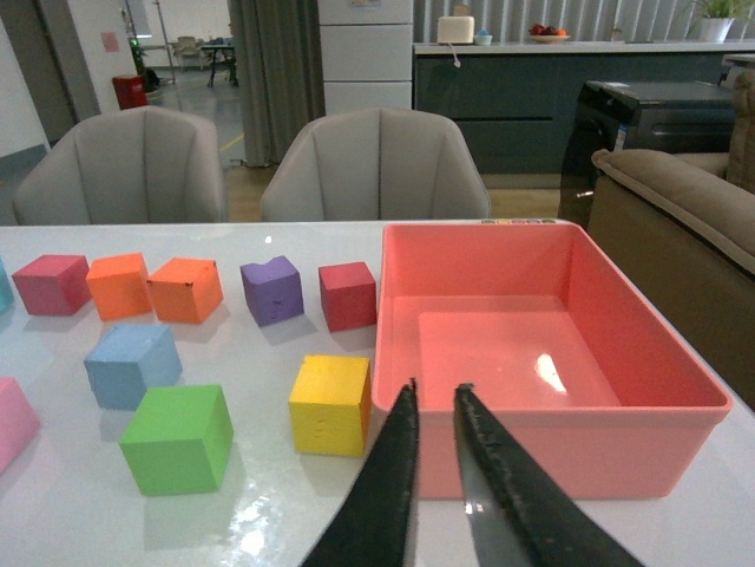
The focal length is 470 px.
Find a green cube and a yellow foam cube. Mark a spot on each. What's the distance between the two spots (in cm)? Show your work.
Green cube: at (177, 440), depth ≈ 35.1 cm
Yellow foam cube: at (332, 398), depth ≈ 38.4 cm
Difference across the image ≈ 11.6 cm
Depth difference = 38.4 - 35.1 = 3.3 cm
Straight-line distance = sqrt(difference across the image^2 + depth difference^2) = sqrt(11.6^2 + 3.3^2) = 12.1 cm
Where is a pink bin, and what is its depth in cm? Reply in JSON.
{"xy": [520, 312], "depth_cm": 60.1}
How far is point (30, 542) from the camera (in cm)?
35.0
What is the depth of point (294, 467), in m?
0.405
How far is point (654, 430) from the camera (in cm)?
31.9
